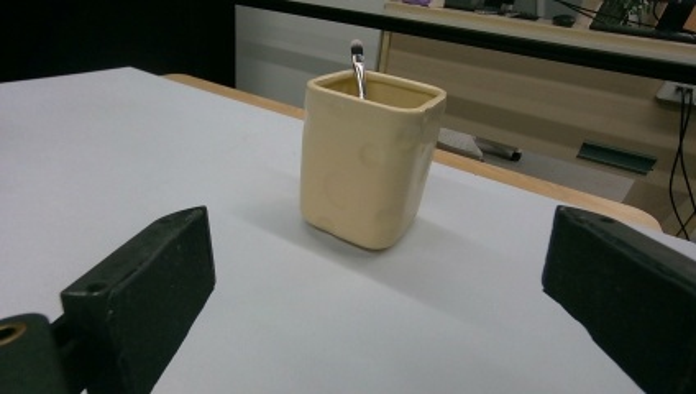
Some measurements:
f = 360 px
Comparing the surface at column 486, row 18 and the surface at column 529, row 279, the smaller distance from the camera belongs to the surface at column 529, row 279.
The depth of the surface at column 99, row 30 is 1.27 metres.
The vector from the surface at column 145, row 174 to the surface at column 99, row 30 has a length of 1.32 metres.
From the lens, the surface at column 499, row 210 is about 0.33 metres away.
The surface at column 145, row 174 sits 0.32 metres from the camera.
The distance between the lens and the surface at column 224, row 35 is 1.60 metres.
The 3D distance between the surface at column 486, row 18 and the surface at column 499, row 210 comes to 1.10 metres.
